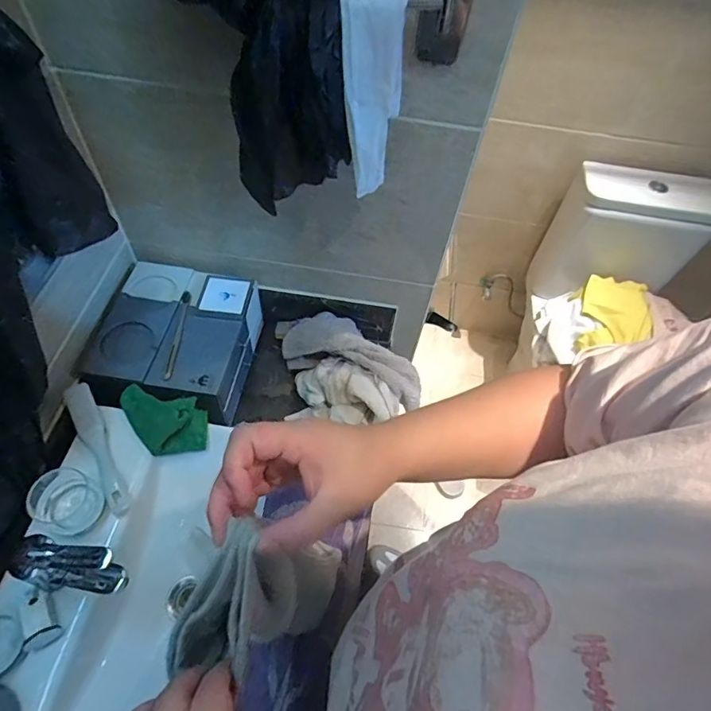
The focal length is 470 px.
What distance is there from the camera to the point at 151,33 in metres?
0.52

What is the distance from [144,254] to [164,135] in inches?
10.47

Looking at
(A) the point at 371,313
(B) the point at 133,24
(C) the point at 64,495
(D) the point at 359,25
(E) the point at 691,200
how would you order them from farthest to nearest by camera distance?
(E) the point at 691,200 > (A) the point at 371,313 > (C) the point at 64,495 > (B) the point at 133,24 > (D) the point at 359,25

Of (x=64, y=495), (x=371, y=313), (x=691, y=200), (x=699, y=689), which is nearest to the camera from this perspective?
(x=699, y=689)

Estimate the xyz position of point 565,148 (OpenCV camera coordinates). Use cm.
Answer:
(55.2, -54.4, 123.1)

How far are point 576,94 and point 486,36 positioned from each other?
0.86 m

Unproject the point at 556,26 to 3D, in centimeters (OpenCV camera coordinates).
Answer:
(42.9, -70.3, 100.2)

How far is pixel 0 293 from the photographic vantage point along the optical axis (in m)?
0.53

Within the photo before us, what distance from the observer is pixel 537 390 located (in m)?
0.40

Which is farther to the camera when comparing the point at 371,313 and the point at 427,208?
the point at 371,313

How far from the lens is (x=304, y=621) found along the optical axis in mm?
580

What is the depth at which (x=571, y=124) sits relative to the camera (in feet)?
4.18

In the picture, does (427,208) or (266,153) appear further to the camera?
(427,208)

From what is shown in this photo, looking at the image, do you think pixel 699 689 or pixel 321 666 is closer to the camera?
pixel 699 689

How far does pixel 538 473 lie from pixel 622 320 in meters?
1.06

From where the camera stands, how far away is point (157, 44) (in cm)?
53.7

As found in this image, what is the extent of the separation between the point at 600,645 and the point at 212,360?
68.1 cm

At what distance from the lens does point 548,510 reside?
9.86 inches

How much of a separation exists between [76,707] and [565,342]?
1194 mm

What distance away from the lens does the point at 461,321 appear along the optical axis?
190.5 cm

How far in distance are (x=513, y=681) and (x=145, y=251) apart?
0.86m

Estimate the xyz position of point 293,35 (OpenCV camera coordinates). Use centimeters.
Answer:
(-6.0, -31.3, 45.9)

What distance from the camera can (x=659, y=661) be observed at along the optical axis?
0.18m
